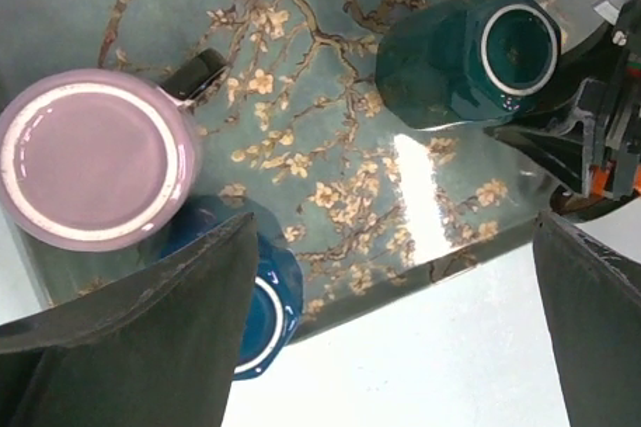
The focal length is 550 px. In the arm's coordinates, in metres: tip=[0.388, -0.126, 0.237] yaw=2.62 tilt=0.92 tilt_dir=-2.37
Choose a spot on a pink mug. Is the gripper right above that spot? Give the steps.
Pink mug: pixel (91, 156)
Going straight down, the gripper lands at: (285, 185)
Error right in the image: about -0.097 m
Error up in the image: about 0.019 m
Image right, in the arm's axes = (cos(yaw), sin(yaw)) = (cos(2.62), sin(2.62)) = (-0.867, 0.498)
Image up, in the arm's axes = (-sin(yaw), cos(yaw)) = (-0.498, -0.867)
Move = error right * image right + error up * image up = -0.097 * (-0.867, 0.498) + 0.019 * (-0.498, -0.867) = (0.075, -0.065) m
Target = tip + move = (0.388, -0.126) + (0.075, -0.065) = (0.463, -0.191) m
Distance to move = sqrt(0.075^2 + (-0.065)^2) = 0.099 m
Lined up (within 0.02 m)? 0.099 >= 0.02, so no
